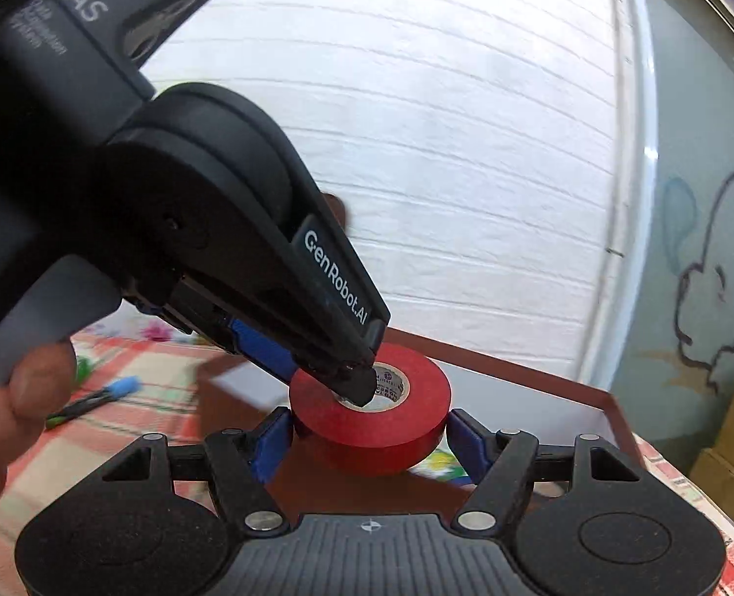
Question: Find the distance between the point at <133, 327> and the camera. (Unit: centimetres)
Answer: The depth is 46.9 centimetres.

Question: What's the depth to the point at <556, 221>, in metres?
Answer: Maybe 0.547 metres.

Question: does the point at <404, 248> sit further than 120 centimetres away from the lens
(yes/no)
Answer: no

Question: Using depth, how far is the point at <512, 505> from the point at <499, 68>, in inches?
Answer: About 24.8 inches.

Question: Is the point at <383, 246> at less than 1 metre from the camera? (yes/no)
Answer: yes

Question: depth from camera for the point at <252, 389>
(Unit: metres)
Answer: About 0.246 metres from the camera.

